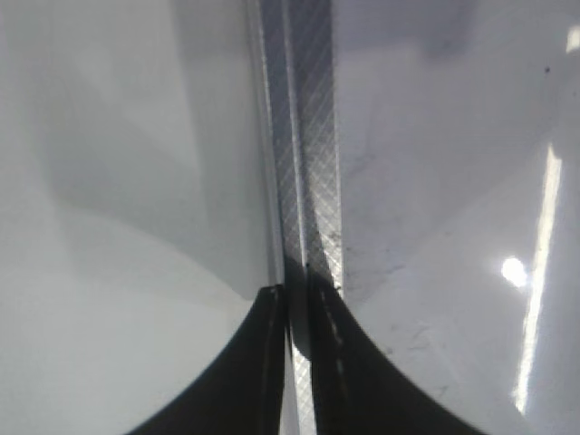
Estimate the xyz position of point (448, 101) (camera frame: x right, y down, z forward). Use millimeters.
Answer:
(37, -24, 106)

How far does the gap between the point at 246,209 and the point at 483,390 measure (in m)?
0.103

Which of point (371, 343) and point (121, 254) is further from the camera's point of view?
point (121, 254)

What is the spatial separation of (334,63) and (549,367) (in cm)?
12.8

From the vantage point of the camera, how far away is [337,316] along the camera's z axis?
98 mm

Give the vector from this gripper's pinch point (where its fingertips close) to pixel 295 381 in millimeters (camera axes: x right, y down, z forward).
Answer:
(-1, 18, 13)

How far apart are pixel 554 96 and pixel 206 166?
86 mm

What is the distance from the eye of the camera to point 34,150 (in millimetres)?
96

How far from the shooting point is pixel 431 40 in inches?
3.91

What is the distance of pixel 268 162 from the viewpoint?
0.345ft

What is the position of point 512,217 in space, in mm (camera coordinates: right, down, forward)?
(61, 4, 123)

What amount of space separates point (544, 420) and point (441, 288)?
0.267 ft

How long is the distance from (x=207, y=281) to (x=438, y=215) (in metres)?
0.063

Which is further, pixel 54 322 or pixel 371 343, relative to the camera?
pixel 54 322

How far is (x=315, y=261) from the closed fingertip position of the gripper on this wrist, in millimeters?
21

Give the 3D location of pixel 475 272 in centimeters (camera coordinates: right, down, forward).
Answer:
(5.3, 2.0, 12.8)

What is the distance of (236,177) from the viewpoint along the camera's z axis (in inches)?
4.25

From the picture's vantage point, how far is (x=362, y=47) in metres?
0.097

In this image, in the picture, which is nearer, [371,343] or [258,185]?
[371,343]

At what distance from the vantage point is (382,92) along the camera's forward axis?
102 millimetres

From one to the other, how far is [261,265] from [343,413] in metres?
0.058

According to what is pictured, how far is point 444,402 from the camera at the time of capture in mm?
148

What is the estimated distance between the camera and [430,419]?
0.064 metres

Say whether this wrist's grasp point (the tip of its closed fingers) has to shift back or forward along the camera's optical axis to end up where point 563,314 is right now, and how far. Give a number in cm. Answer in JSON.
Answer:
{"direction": "forward", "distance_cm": 2.3}

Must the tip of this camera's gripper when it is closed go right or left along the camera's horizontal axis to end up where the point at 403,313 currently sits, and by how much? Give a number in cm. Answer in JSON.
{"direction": "right", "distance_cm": 3.0}
